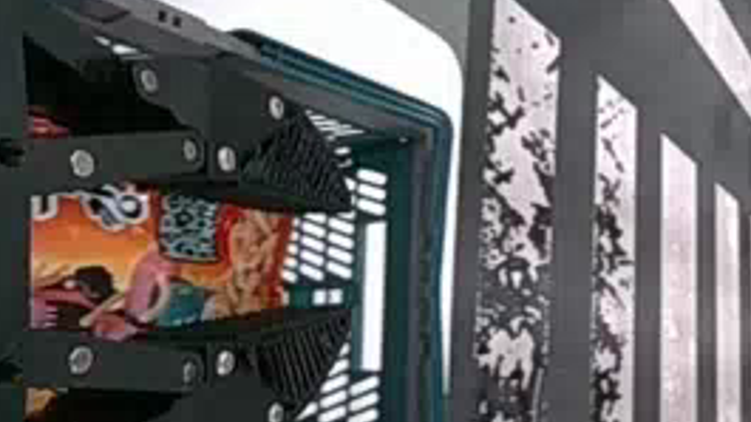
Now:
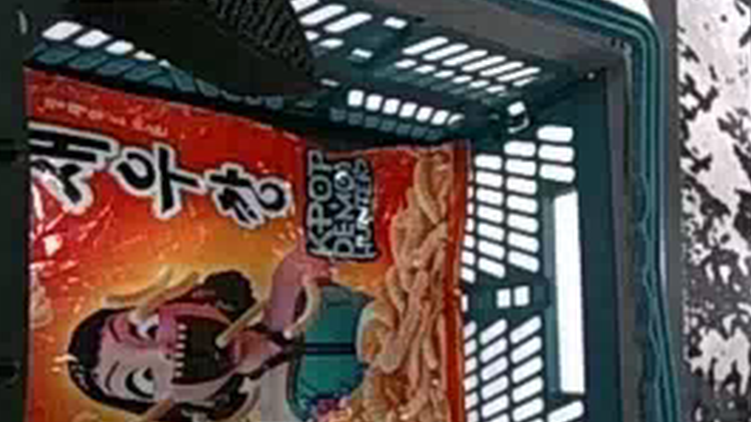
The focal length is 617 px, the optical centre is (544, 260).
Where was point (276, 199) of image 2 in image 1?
[134, 209]
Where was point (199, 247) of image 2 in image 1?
[70, 245]
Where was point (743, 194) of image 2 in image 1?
[539, 207]
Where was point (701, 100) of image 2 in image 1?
[508, 117]
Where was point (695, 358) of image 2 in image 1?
[484, 355]
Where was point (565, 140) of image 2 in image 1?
[380, 183]
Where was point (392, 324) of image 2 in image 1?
[229, 313]
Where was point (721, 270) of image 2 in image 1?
[513, 276]
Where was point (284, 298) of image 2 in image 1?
[141, 290]
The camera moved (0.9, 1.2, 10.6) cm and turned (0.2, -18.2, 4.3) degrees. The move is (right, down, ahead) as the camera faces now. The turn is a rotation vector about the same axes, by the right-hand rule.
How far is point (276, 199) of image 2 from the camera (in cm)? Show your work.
Match in image 1: (134, 209)
Lens distortion: small
Corrected for the turn = (134, 209) rotated by (-0.2, 18.2, -4.3) degrees = (372, 238)
Parallax in x = 372 - 276 = 96 px
Pixels from centre = 372 - 544 = -172 px
Depth = (focal length * move right - pixels from centre * move ahead) / parallax = (617 * 0.9 - (-172) * 10.6) / 96 = (555.3 - (-1823.2)) / 96 = 2378.5 / 96 = 24.8 cm
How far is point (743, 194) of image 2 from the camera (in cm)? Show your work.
Match in image 1: (539, 207)
Lens distortion: small
Corrected for the turn = (539, 207) rotated by (-0.2, 18.2, -4.3) degrees = (737, 200)
Parallax in x = 737 - 743 = -6 px, too small to triangulate
Depth ≈ 194.9 cm
